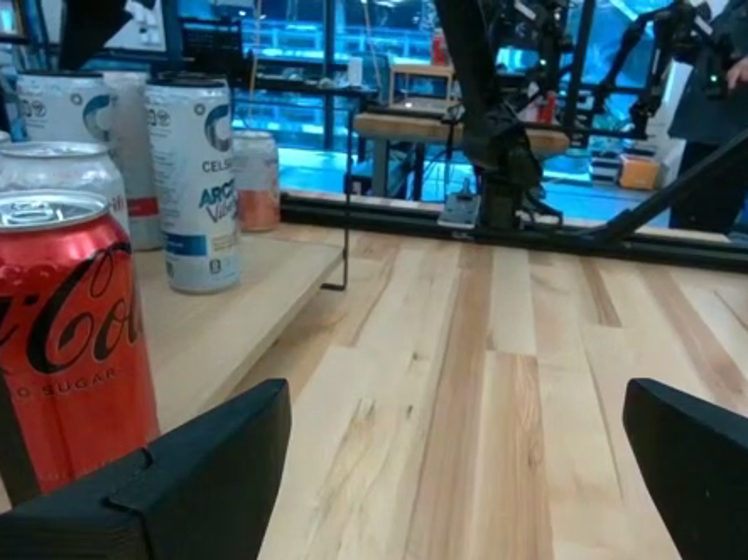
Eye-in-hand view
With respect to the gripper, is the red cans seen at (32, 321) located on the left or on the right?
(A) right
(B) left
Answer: (B) left
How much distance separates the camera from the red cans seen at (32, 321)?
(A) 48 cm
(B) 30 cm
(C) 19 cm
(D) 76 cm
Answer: (C) 19 cm
